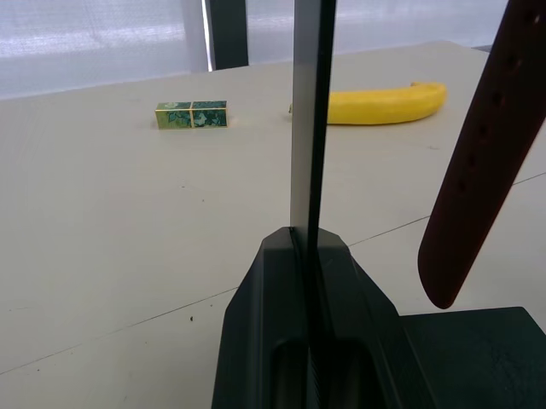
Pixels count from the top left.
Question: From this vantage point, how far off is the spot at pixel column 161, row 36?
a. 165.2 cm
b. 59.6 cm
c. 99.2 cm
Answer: b

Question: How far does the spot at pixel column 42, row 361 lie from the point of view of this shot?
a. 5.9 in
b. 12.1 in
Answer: a

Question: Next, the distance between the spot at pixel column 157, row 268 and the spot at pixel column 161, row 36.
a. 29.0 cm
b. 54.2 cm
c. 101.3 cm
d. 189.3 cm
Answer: b

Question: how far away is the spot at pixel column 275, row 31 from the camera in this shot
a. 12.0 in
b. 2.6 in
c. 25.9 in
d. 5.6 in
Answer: c

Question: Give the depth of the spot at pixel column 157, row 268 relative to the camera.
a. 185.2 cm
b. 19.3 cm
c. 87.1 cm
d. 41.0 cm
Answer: b

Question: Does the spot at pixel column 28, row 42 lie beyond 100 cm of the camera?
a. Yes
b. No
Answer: b

